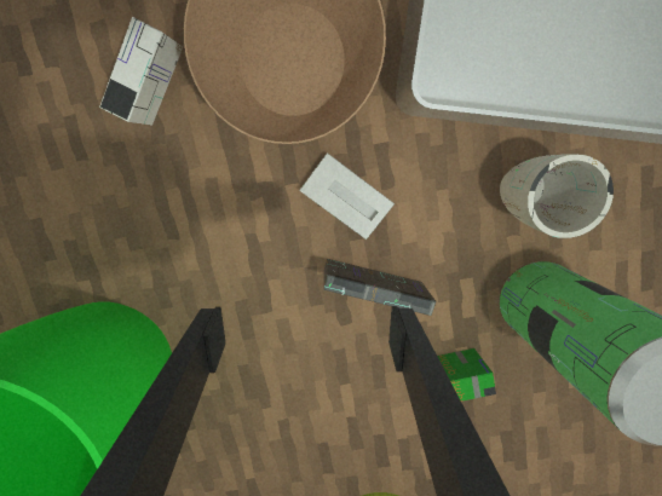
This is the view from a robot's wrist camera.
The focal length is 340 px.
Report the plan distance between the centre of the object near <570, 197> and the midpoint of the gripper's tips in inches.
6.6 inches
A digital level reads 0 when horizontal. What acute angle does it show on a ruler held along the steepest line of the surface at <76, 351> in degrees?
84 degrees
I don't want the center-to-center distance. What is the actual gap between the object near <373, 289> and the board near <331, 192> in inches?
1.0 inches
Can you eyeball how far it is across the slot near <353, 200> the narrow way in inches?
0.4 inches
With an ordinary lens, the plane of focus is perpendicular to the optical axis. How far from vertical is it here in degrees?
73 degrees
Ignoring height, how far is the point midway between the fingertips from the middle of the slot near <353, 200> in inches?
1.5 inches
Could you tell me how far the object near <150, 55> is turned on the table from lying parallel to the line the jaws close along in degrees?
63 degrees
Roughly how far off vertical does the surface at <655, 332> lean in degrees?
0 degrees
